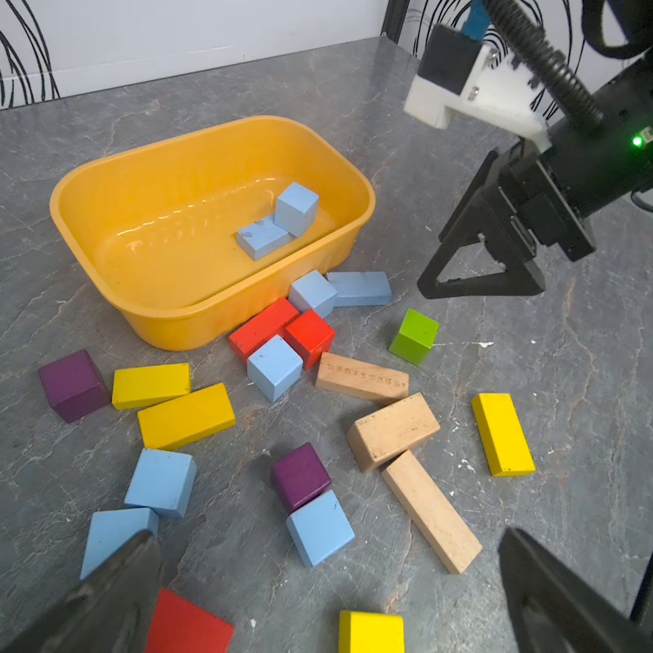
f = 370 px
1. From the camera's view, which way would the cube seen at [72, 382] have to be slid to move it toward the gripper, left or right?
right
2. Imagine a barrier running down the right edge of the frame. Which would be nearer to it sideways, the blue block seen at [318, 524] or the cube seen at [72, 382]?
the blue block
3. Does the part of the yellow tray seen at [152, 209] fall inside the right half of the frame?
no
